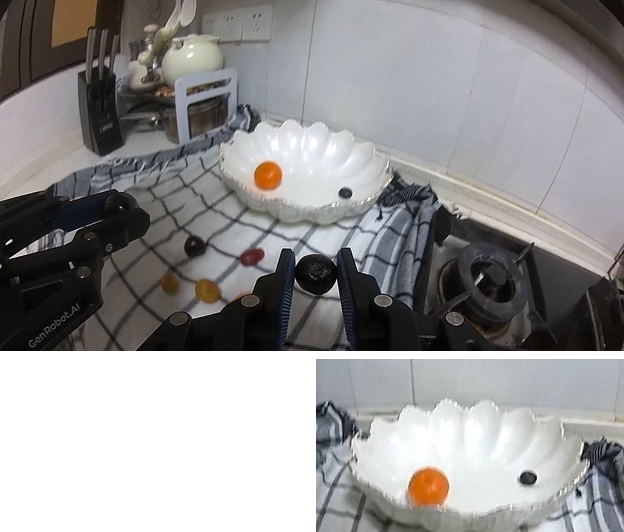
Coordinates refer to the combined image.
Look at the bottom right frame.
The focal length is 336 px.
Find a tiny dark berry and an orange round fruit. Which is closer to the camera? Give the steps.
Tiny dark berry: pixel (527, 477), depth ≈ 41.8 cm
Orange round fruit: pixel (429, 485), depth ≈ 37.2 cm
Compare the depths: 37.2 < 41.8
Closer: orange round fruit
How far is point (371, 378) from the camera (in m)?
0.525
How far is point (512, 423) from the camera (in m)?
0.493
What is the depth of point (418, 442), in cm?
48.2
